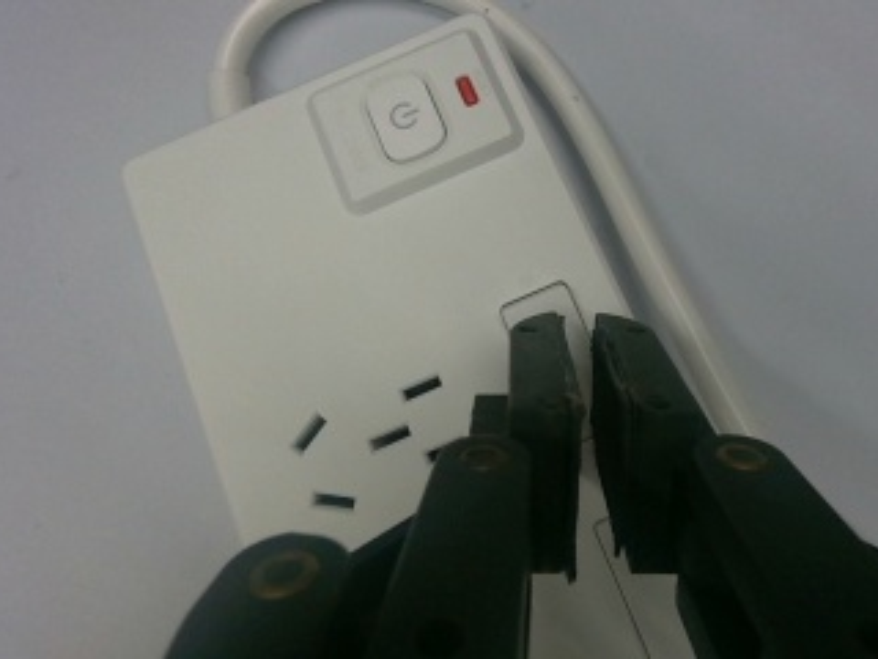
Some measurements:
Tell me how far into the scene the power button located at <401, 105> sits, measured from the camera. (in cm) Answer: 12.0 cm.
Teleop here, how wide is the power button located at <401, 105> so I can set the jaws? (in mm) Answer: 13 mm.
